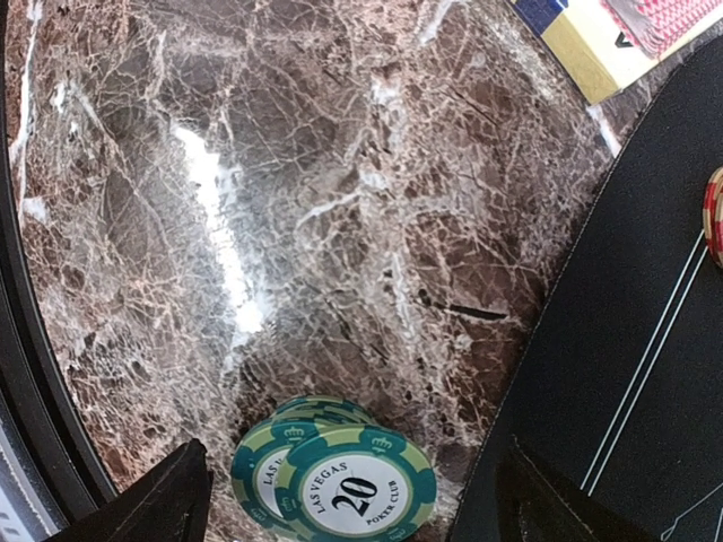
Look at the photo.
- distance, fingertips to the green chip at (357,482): 1.3 cm
